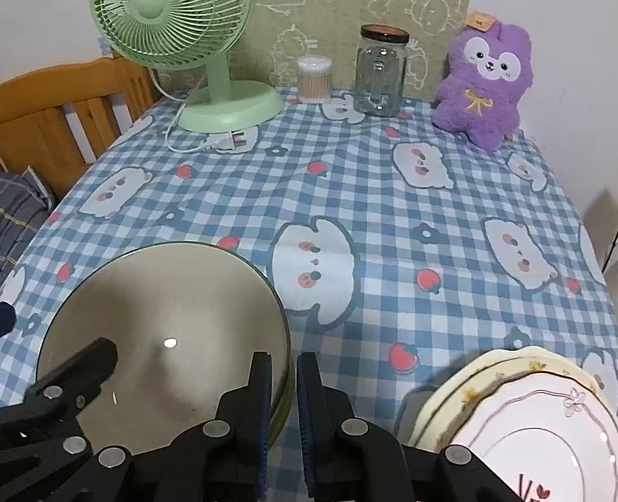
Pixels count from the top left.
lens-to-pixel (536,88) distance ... 18.0 in
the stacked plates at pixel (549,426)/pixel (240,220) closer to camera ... the stacked plates at pixel (549,426)
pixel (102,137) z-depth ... 25.6 in
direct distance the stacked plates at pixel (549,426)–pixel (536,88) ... 22.5 in
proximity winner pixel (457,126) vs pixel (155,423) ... pixel (155,423)
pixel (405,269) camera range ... 11.5 in
